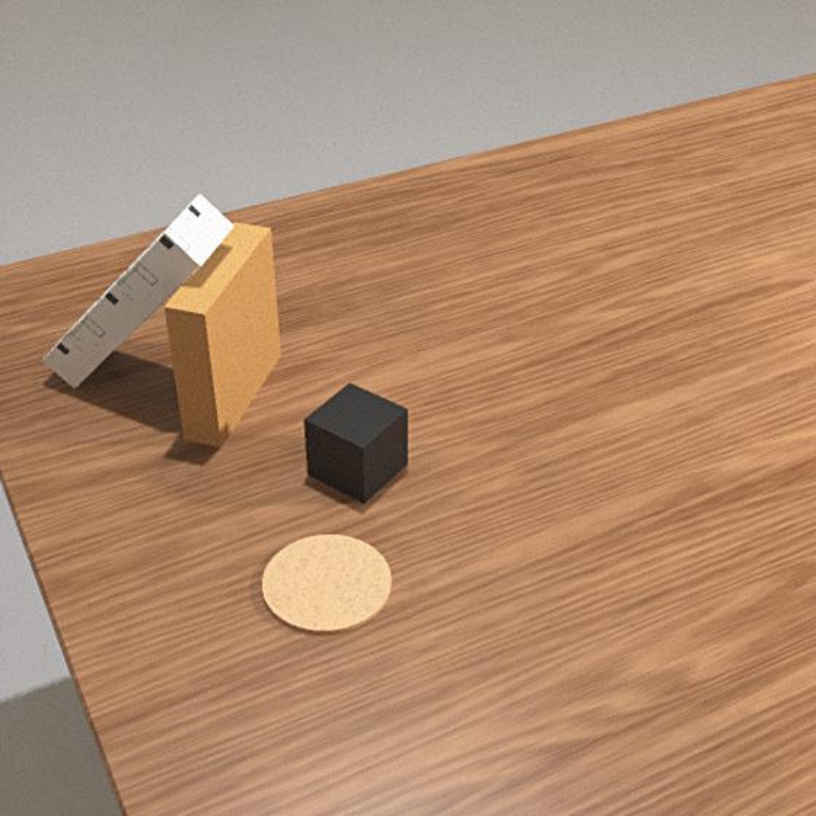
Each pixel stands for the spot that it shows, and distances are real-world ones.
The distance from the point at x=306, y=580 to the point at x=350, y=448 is 10.2 centimetres.
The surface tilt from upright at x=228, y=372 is 0 deg.
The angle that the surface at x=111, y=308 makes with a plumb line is 0 deg.
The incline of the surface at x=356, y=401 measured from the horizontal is 0 deg.
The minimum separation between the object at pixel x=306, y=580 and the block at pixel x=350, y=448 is 3.9 centimetres.
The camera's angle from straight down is 51 deg.
